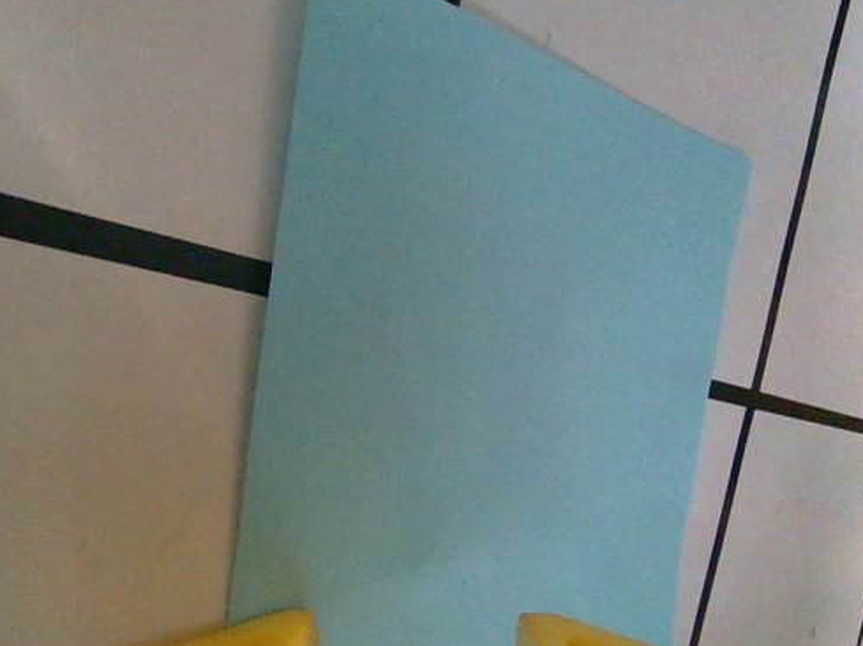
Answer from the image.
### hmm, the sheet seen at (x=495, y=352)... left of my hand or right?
right

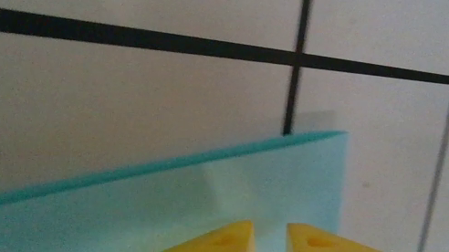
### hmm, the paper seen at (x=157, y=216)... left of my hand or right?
left

